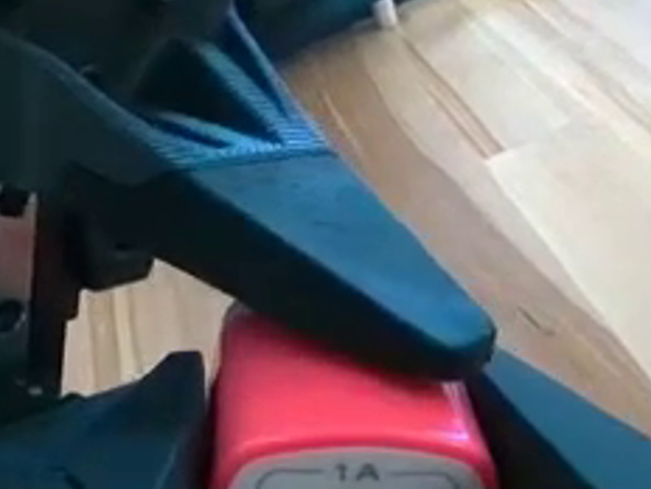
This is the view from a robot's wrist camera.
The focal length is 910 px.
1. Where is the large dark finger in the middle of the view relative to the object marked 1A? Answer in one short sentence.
The dark finger is over the top of the object marked 1A, partly covering it.
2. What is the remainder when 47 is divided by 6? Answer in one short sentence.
The remainder is 5.
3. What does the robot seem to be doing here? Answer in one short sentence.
It seems to be gripping or picking up a small object with its fingers.
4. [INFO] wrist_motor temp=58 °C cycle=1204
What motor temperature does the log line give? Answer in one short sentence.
The log line gives a motor temperature of 58 °C.
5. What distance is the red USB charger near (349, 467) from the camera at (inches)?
3.2
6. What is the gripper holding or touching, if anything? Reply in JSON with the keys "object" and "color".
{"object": "small block with rounded edges, marked 1A", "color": "pinkish red"}
